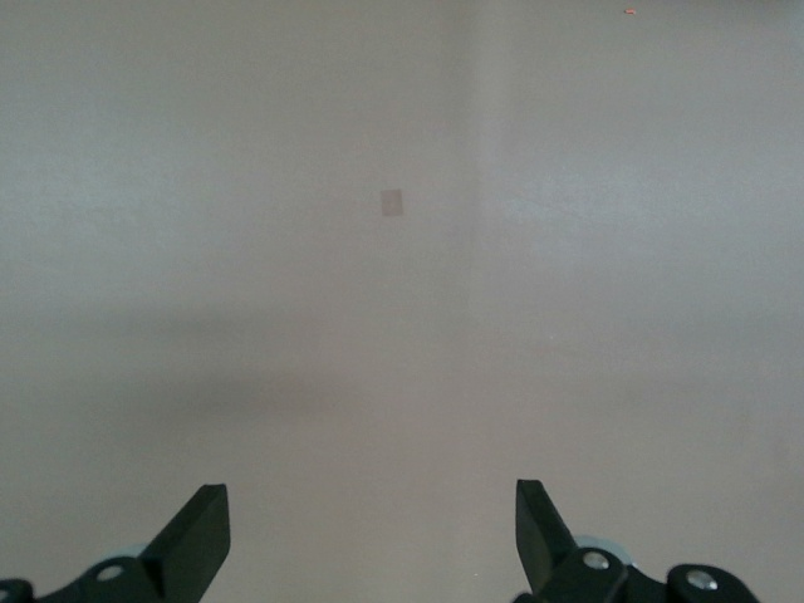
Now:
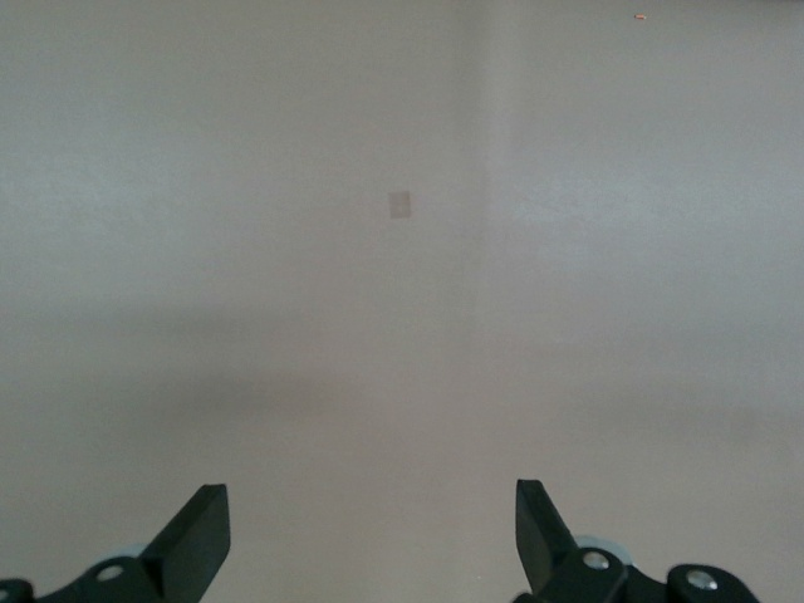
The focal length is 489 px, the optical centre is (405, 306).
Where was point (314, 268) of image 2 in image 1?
[307, 267]
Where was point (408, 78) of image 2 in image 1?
[398, 76]
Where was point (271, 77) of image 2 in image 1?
[261, 76]
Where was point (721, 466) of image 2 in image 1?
[717, 460]
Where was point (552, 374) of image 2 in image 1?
[546, 371]
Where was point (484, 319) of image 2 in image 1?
[477, 316]
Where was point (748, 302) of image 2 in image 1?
[741, 295]
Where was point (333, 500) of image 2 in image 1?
[329, 499]
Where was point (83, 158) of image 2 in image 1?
[74, 160]
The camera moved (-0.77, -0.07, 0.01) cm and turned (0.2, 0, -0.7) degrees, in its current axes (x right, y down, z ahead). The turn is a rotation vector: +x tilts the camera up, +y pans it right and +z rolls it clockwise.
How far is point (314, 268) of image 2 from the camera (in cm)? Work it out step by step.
In image 1: (307, 267)
Lens distortion: small
Without the rotation = (307, 267) rotated by (-0.2, 0, 0.7) degrees = (308, 268)
Parallax in x = 308 - 314 = -6 px, too small to triangulate
Estimated depth ~ 55.8 cm
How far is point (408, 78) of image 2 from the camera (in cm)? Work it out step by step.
In image 1: (398, 76)
Lens distortion: small
Without the rotation = (398, 76) rotated by (-0.2, 0, 0.7) degrees = (401, 78)
Parallax in x = 401 - 408 = -7 px, too small to triangulate
Estimated depth ~ 53.5 cm
